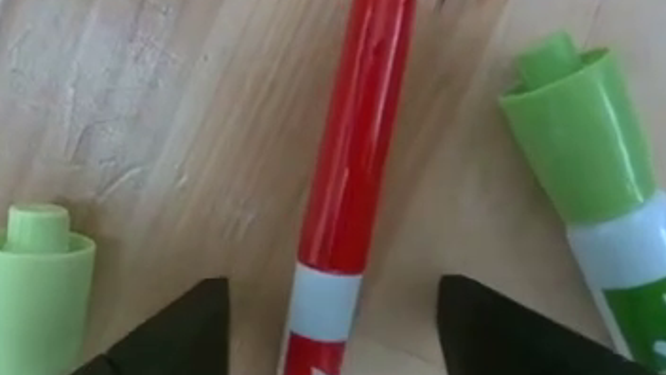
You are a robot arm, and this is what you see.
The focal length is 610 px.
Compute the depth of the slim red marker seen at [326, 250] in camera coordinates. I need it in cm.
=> Around 9.7cm
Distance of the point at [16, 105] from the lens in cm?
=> Around 10.0cm
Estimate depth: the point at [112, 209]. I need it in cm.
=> Around 10.3cm
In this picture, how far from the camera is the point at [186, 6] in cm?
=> Around 10.1cm
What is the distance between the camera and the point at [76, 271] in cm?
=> Around 9.4cm
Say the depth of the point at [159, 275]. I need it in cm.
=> Around 10.6cm
